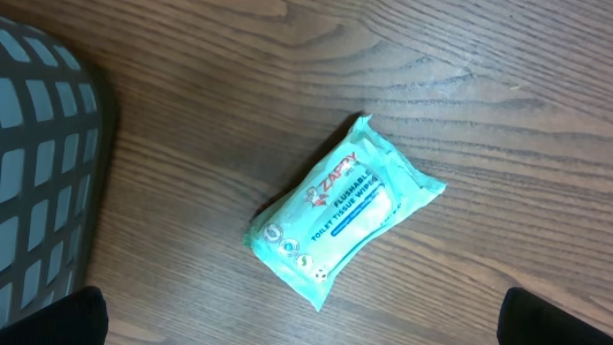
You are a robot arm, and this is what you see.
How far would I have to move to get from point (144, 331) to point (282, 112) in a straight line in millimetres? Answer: 225
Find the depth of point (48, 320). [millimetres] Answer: 74
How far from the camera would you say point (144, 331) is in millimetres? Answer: 319
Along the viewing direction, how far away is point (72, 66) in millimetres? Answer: 210
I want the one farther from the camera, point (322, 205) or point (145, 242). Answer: point (145, 242)
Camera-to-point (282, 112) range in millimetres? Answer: 269
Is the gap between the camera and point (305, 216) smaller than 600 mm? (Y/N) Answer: Y
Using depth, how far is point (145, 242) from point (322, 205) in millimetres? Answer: 150
